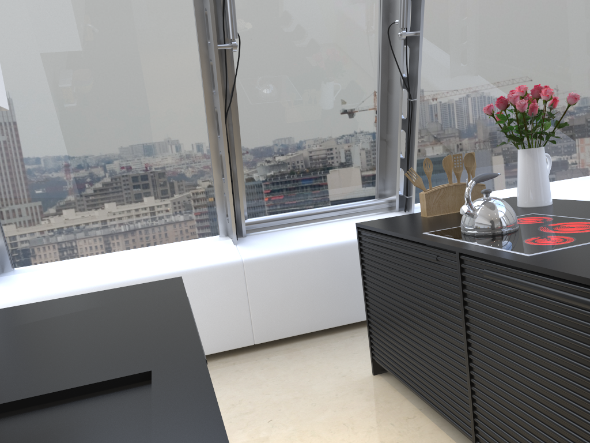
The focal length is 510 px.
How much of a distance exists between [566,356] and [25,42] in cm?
314

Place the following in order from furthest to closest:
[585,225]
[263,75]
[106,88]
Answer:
[263,75] > [106,88] > [585,225]

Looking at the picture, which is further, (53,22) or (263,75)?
(263,75)

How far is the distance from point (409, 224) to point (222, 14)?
1698 millimetres

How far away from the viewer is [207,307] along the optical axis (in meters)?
3.28

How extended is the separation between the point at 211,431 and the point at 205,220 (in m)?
3.01

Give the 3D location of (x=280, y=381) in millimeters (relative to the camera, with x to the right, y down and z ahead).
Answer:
(-83, 908, 2903)

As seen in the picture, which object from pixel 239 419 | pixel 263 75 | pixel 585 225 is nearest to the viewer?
pixel 585 225

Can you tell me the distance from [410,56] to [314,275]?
5.37 ft

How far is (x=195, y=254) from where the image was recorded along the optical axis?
3406mm

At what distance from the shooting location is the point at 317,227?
146 inches

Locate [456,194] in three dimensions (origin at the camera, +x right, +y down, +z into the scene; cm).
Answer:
(84, -14, 265)

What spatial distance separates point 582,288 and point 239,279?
7.56 feet

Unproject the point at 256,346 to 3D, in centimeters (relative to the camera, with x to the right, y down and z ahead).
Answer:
(-26, 86, 349)

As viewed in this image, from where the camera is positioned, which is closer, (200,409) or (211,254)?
(200,409)

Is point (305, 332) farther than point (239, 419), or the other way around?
point (305, 332)

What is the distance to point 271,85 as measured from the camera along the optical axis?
3.49 m

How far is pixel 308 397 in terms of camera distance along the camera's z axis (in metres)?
2.67

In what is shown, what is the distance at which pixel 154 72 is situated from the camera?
10.6 ft

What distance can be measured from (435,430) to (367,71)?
2.44 m

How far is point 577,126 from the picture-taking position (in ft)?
14.4

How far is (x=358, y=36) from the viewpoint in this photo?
3.54m

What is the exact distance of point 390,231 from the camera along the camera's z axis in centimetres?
233
